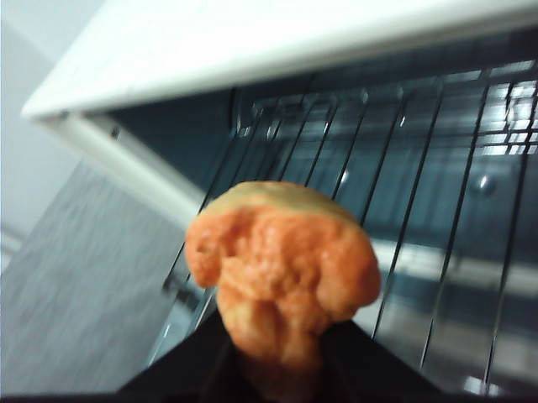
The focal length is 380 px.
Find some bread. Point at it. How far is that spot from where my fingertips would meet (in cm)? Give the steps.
Where the fingertips would meet: at (278, 291), depth ≈ 12.3 cm
Bread: at (290, 260), depth ≈ 8.0 cm
Forward = object depth - fingertip depth = 8.0 - 12.3 = -4.3 cm
Right of the fingertips ≈ 0.2 cm
Down from the fingertips ≈ -1.7 cm
Straight-line distance = √(forward² + right² + down²) = √((-4.3)² + 0.2² + (-1.7)²) = 4.6 cm
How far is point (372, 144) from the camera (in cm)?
29.5
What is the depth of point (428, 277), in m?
0.244
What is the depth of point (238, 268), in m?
0.083
